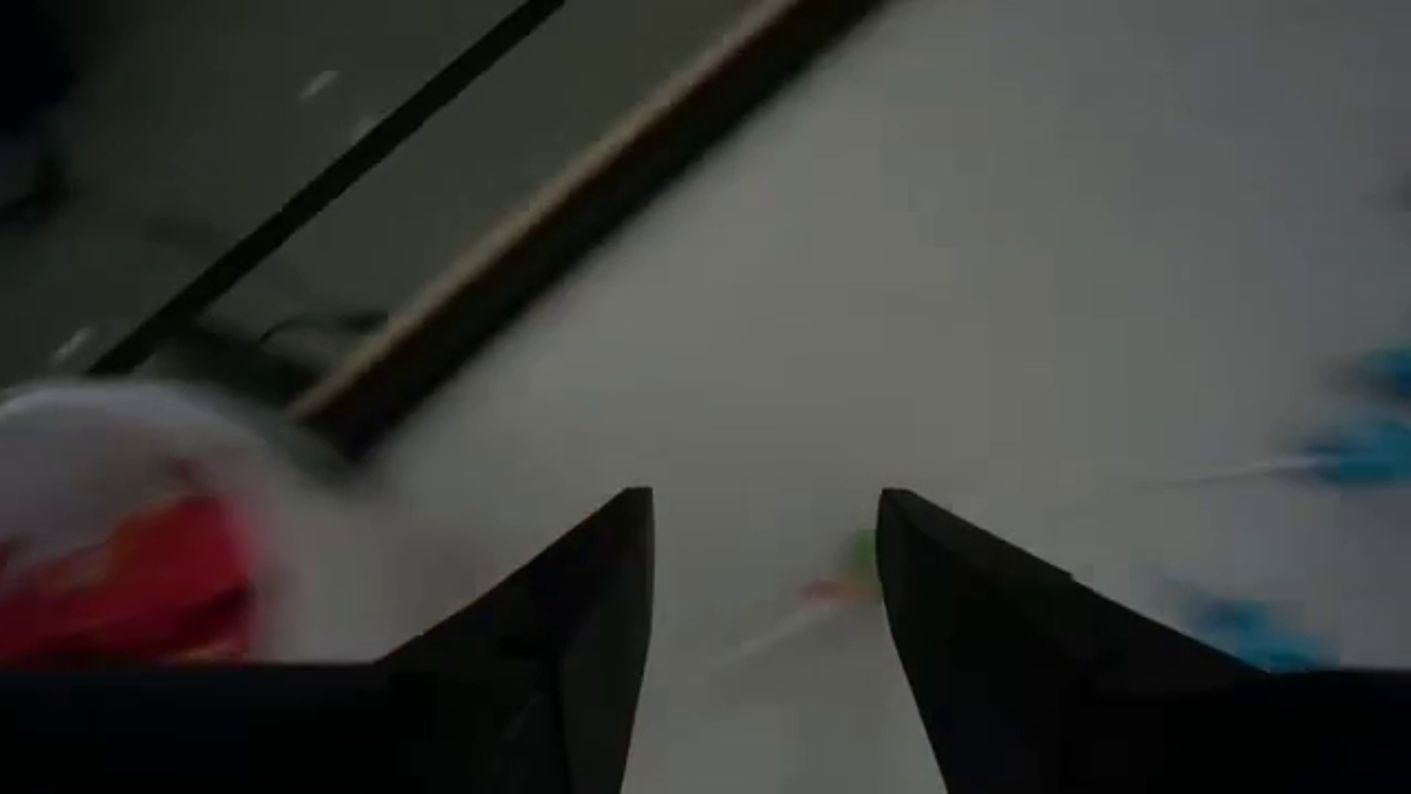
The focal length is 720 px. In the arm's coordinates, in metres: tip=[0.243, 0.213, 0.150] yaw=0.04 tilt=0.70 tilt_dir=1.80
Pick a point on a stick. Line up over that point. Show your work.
Stick: at (849, 576)
Spot straight below the gripper: (810, 600)
Gap right in the picture: about 0.014 m
Gap up in the picture: about 0.008 m
Picture right, in the arm's axes = (cos(yaw), sin(yaw)) = (cos(0.04), sin(0.04)) = (0.999, 0.040)
Picture up, in the arm's axes = (-sin(yaw), cos(yaw)) = (-0.040, 0.999)
Move = gap right * picture right + gap up * picture up = 0.014 * (0.999, 0.040) + 0.008 * (-0.040, 0.999) = (0.014, 0.009) m
Target = tip + move = (0.243, 0.213) + (0.014, 0.009) = (0.257, 0.222) m
Length of the move = sqrt(0.014^2 + 0.009^2) = 0.017 m
Already lined up (within 0.02 m)? 0.017 < 0.02, so yes
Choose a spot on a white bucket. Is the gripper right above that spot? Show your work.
White bucket: at (98, 548)
Spot straight below the gripper: (810, 600)
Gap right in the picture: about -0.188 m
Gap up in the picture: about 0.009 m
Picture right, in the arm's axes = (cos(yaw), sin(yaw)) = (cos(0.04), sin(0.04)) = (0.999, 0.040)
Picture up, in the arm's axes = (-sin(yaw), cos(yaw)) = (-0.040, 0.999)
Move = gap right * picture right + gap up * picture up = -0.188 * (0.999, 0.040) + 0.009 * (-0.040, 0.999) = (-0.188, 0.001) m
Target = tip + move = (0.243, 0.213) + (-0.188, 0.001) = (0.055, 0.214) m
Length of the move = sqrt((-0.188)^2 + 0.001^2) = 0.188 m
Lined up (within 0.02 m)? 0.188 >= 0.02, so no
